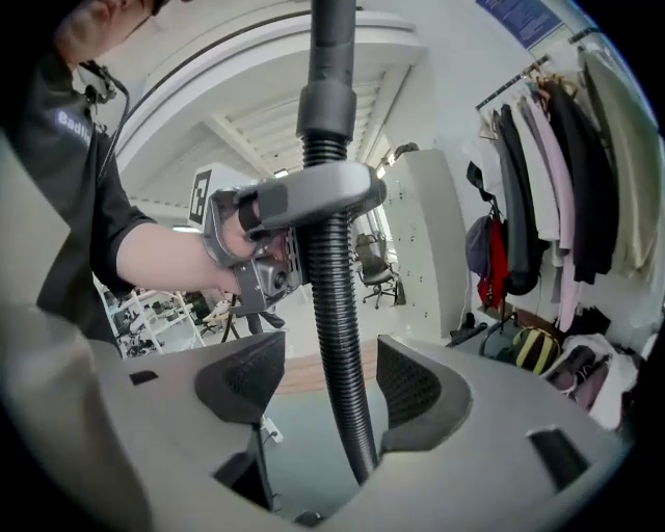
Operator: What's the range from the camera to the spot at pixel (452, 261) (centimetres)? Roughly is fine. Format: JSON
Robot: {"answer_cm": 126}
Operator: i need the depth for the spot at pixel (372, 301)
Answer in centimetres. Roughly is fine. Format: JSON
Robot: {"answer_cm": 271}
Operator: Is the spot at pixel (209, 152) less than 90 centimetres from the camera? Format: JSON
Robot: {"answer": false}
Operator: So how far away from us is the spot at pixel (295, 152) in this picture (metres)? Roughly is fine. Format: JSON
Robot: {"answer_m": 2.28}
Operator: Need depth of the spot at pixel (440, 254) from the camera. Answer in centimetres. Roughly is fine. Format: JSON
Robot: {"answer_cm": 125}
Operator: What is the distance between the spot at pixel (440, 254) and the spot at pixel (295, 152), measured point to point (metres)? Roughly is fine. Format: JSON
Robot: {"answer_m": 2.55}
